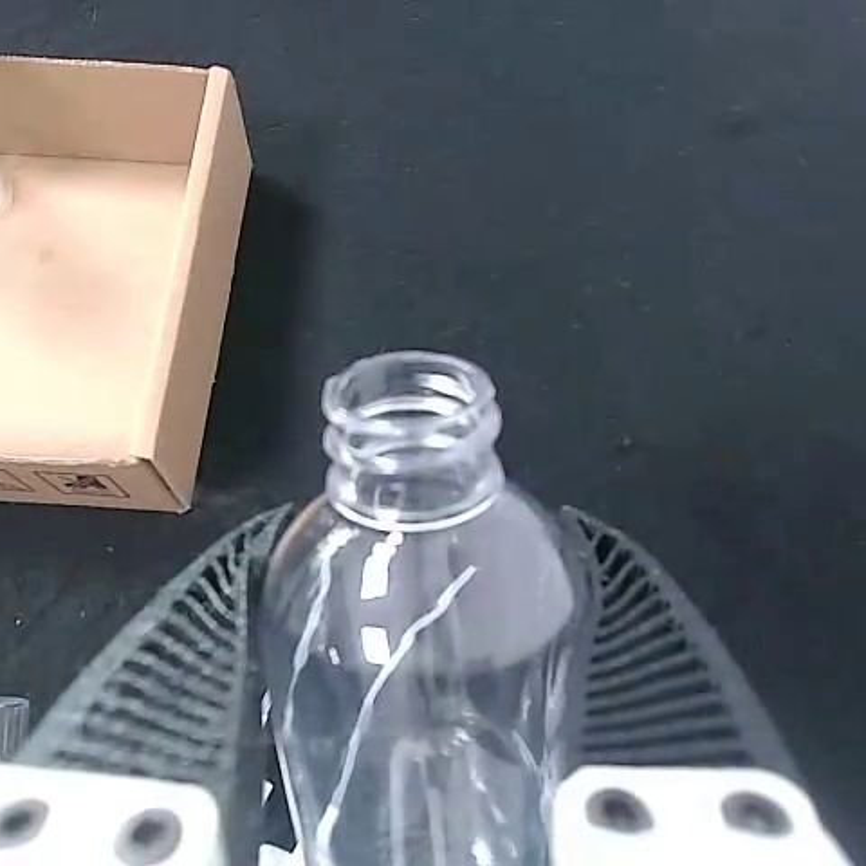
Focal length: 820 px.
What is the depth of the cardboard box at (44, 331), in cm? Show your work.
Real size ≈ 16.5 cm
Endpoints: (35, 501), (59, 61)
Apparent size = √((59 - 35)² + (501 - 61)²) = 441 px
Depth = focal length × real size / apparent size = 820 × 16.5 / 441 = 30.7 cm
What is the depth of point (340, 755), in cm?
12.3
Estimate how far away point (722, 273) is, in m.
0.33
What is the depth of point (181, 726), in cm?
10.5
